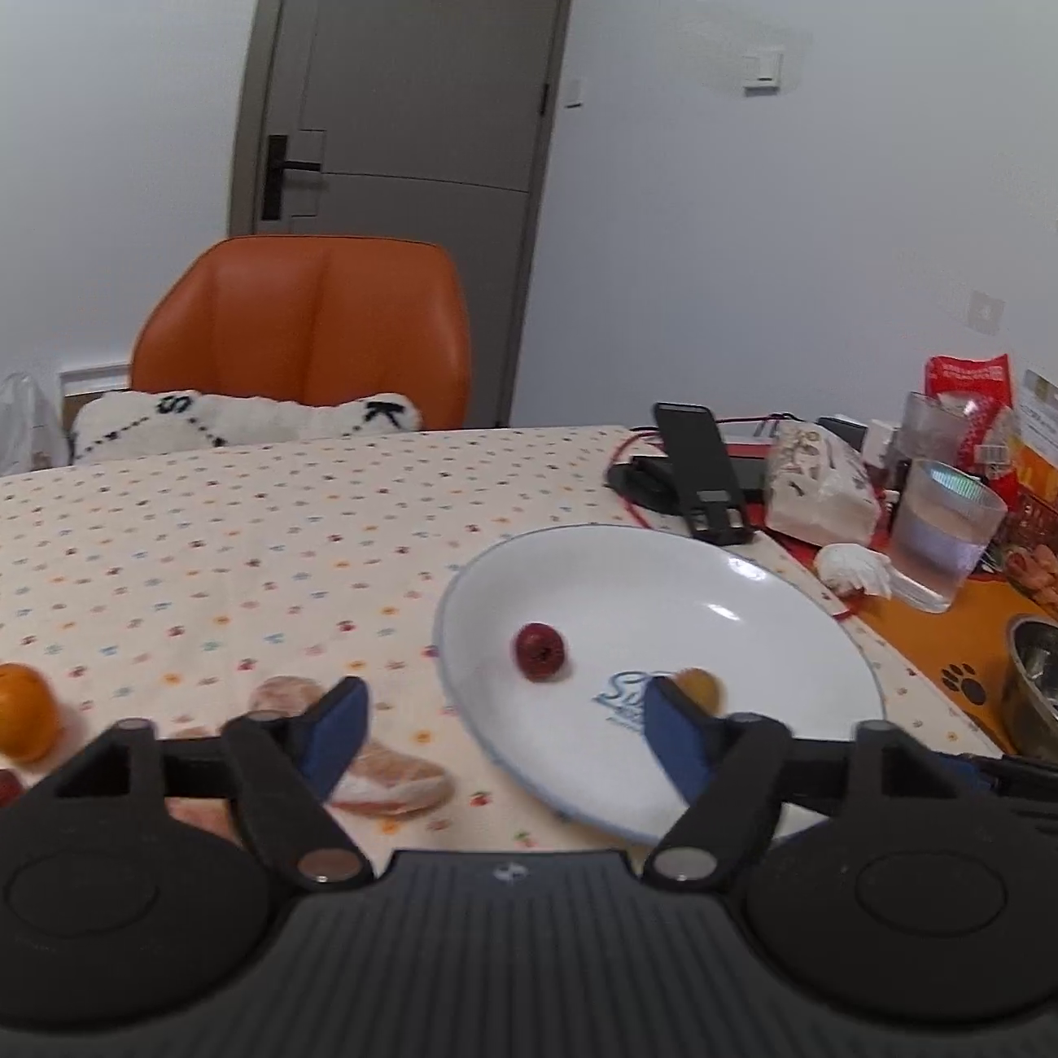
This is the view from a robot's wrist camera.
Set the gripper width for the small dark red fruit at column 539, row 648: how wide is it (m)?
~0.023 m
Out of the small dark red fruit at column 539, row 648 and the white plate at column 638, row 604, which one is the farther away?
the white plate
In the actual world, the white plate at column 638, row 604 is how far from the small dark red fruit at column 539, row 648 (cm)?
~8.4 cm
